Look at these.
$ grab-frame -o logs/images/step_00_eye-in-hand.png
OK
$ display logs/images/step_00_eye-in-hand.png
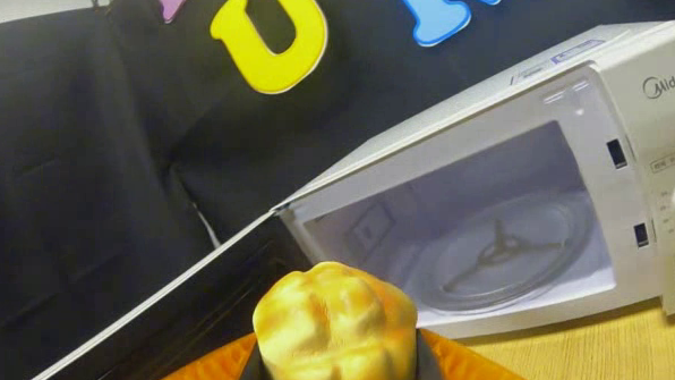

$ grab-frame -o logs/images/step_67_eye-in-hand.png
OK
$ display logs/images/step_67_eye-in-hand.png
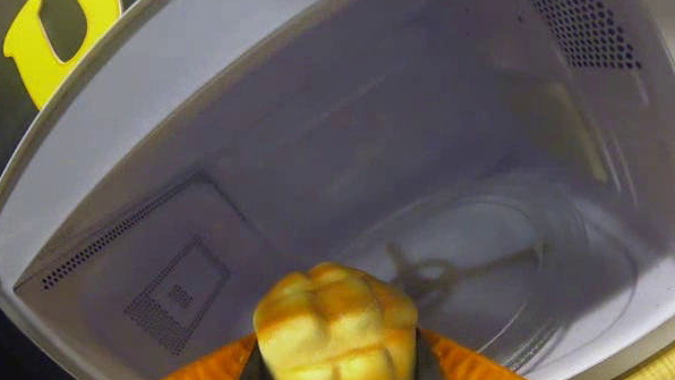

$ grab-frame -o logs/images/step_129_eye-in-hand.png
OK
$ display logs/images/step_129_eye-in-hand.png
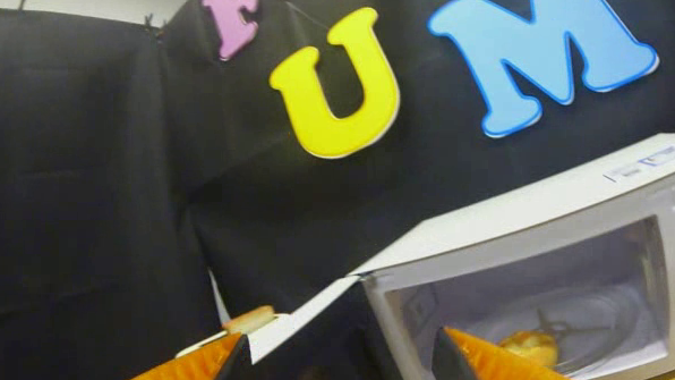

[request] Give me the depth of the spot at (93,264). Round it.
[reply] Close to 71 cm.
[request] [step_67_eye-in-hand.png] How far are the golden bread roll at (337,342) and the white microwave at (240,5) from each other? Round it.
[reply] 11 cm or so.
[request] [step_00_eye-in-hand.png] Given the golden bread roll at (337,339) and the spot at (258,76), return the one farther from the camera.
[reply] The spot at (258,76) is further away.
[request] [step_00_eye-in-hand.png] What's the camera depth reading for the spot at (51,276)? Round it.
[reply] 67 cm from the camera.
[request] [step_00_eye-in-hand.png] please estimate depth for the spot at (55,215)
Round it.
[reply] 74 cm.
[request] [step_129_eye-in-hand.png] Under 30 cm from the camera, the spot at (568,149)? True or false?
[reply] False.
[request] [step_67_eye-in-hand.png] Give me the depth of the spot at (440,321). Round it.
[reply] It's about 21 cm away.
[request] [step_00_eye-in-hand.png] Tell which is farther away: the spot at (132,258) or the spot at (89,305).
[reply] I'd go with the spot at (132,258).
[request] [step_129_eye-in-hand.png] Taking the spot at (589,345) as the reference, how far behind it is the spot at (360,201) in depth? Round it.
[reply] The gap is 42 cm.
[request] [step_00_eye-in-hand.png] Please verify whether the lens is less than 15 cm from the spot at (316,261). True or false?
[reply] False.
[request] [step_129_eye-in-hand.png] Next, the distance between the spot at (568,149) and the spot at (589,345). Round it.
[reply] ~34 cm
